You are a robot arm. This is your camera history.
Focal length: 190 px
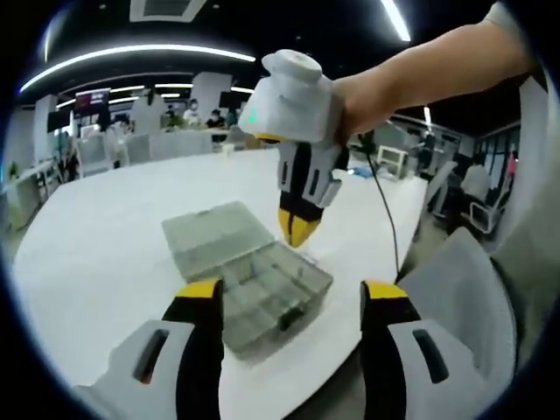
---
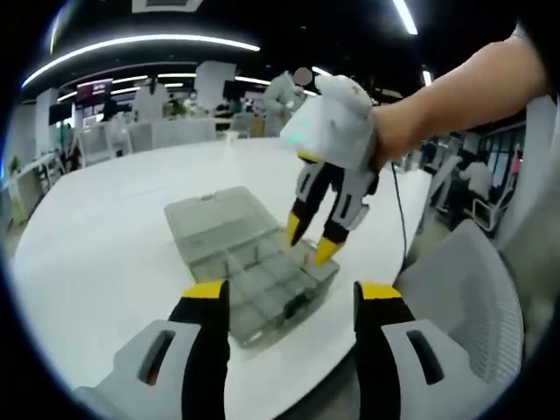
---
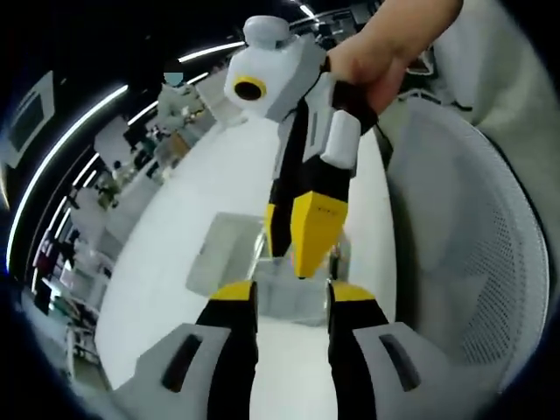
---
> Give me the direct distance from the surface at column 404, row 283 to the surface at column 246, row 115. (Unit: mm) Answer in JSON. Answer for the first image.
{"estimate_mm": 356}
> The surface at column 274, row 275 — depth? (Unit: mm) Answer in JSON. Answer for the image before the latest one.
{"estimate_mm": 266}
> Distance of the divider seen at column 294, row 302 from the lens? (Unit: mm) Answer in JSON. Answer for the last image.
{"estimate_mm": 250}
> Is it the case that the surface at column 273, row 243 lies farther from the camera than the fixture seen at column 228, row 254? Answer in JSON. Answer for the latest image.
{"estimate": false}
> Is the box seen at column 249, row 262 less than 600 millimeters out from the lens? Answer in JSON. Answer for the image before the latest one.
{"estimate": true}
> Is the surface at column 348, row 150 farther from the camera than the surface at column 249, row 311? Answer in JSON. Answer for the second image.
{"estimate": false}
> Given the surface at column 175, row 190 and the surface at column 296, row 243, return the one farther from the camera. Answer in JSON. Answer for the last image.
{"estimate": "surface at column 175, row 190"}
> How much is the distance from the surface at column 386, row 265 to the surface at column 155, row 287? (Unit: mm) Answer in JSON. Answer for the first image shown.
{"estimate_mm": 432}
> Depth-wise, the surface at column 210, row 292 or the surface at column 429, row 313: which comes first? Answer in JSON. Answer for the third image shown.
{"estimate": "surface at column 429, row 313"}
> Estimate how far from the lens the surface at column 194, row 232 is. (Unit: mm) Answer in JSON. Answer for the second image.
{"estimate_mm": 256}
